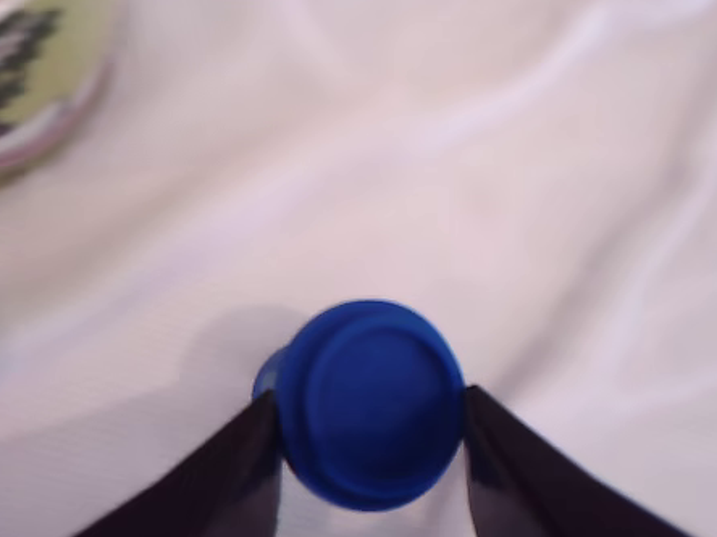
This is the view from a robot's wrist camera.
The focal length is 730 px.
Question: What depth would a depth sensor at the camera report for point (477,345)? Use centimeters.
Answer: Around 20.8 cm.

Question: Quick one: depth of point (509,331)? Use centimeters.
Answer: Around 21.1 cm.

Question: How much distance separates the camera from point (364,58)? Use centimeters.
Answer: Around 21.2 cm.

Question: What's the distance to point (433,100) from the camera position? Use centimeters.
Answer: Around 21.6 cm.

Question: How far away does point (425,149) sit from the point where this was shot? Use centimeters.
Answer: Around 21.3 cm.

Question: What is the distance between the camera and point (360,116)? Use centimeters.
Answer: Around 20.9 cm.

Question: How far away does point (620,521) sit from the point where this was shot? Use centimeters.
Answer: Around 8.6 cm.

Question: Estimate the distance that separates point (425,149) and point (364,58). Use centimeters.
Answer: Around 3.2 cm.

